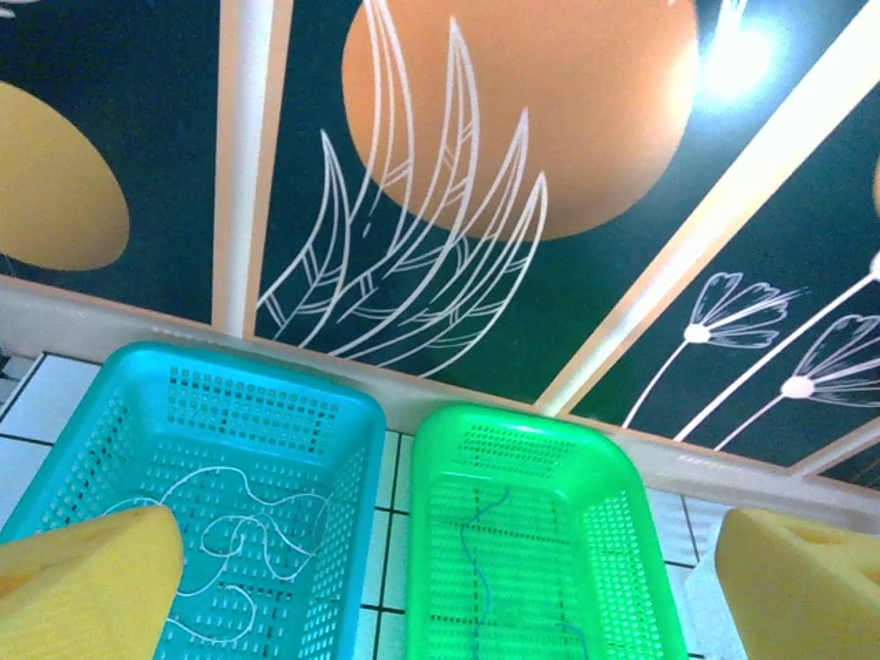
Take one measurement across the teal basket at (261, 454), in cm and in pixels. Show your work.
True size ≈ 26.1 cm
Opposite edges: (33, 482), (369, 532)
Apparent size = √((369 - 33)² + (532 - 482)²) = 340 px
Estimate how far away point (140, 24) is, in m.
0.331
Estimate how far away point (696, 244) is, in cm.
42.9
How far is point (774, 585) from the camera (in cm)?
7.9
